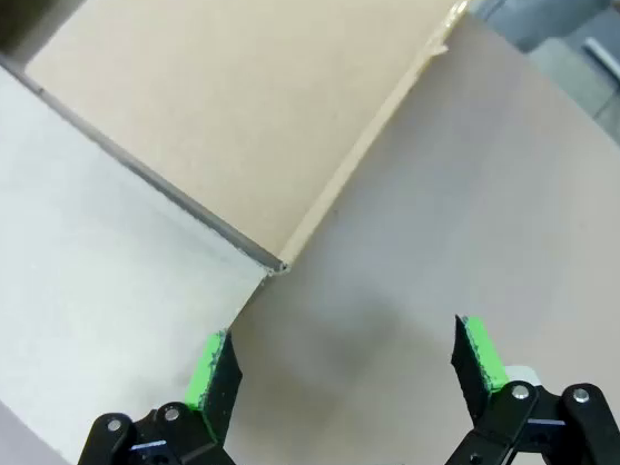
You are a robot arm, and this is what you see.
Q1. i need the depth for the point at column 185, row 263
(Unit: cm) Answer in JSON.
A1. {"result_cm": 14.3}

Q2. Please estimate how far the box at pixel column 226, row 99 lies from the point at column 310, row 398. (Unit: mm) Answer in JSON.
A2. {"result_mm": 184}

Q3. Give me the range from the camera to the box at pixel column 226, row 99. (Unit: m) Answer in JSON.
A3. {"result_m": 0.131}

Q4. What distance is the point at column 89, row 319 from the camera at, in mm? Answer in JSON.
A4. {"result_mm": 137}

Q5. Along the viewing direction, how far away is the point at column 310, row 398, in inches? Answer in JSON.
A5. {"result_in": 9.3}

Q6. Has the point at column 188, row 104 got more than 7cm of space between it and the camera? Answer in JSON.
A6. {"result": true}

